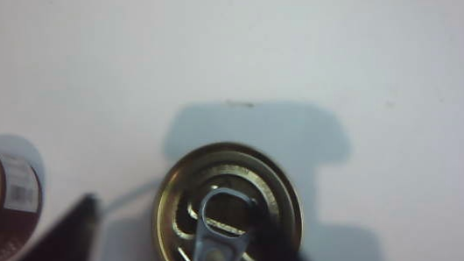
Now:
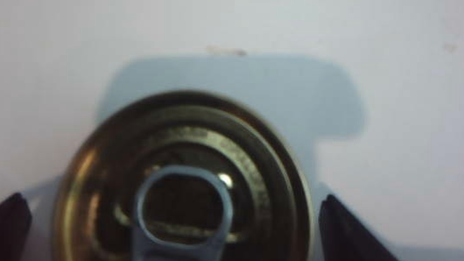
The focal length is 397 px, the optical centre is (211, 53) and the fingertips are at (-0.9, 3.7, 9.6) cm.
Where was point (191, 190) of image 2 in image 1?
[234, 204]
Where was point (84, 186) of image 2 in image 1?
[172, 189]
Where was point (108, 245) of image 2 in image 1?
[182, 228]
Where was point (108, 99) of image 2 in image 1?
[171, 134]
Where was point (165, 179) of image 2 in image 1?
[219, 195]
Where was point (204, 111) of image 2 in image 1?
[247, 158]
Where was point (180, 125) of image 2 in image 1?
[233, 164]
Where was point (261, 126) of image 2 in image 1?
[279, 172]
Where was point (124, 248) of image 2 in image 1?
[191, 231]
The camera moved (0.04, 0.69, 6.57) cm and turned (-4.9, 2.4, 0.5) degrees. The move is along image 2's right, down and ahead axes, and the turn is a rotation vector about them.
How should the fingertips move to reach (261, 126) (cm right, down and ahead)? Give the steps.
In image 1: (279, 172)
Lens distortion: small
Without the rotation = (279, 172) rotated by (4.9, -2.4, -0.5) degrees = (262, 135)
Shift in y = 135 - 126 = 9 px, too small to triangulate
Depth by eye: about 8.8 cm
Right of the camera = (x - centre x) * depth / focal length = (261 - 211) * 8.8 / 397 = 1.1 cm
Down from the camera = (y - centre y) * depth / focal length = (126 - 53) * 8.8 / 397 = 1.6 cm
From the fingertips = (right, down, depth) - fingertips = (1.1, 1.6, 8.8) - (-0.9, 3.7, 9.6) = (2.0, -2.1, -0.8) cm
Between the fingers? no
